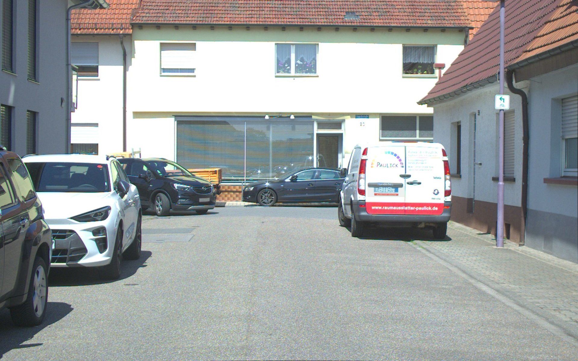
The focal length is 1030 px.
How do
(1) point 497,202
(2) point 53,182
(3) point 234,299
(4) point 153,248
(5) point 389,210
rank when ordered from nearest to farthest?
(3) point 234,299 < (2) point 53,182 < (4) point 153,248 < (5) point 389,210 < (1) point 497,202

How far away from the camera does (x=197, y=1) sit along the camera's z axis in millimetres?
39615

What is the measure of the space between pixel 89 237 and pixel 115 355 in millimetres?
4340

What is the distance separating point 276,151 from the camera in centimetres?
3850

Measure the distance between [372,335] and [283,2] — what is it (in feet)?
104

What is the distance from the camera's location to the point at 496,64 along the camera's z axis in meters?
21.9

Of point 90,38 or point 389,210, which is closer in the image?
point 389,210

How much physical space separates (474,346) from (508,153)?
12.8 metres

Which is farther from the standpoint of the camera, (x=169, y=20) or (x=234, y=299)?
(x=169, y=20)

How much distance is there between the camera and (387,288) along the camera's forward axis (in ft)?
40.7

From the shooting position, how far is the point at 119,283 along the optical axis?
1286 centimetres

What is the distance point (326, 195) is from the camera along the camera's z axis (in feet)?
116

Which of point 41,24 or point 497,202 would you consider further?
point 41,24

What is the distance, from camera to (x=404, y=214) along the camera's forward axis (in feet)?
63.8

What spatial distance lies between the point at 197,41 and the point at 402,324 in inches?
1160

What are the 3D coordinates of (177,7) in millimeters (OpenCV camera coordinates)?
(-4180, -6387, 39225)

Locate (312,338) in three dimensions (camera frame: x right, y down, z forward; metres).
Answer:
(0.22, 1.36, 8.74)

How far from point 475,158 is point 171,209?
933 centimetres

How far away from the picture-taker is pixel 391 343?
28.6 ft

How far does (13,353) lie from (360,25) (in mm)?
30764

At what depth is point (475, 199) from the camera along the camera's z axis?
23805mm

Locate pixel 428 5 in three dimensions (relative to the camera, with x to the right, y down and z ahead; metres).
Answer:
(5.42, -6.52, 39.57)

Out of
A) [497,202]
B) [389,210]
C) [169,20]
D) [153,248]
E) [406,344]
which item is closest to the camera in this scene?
[406,344]
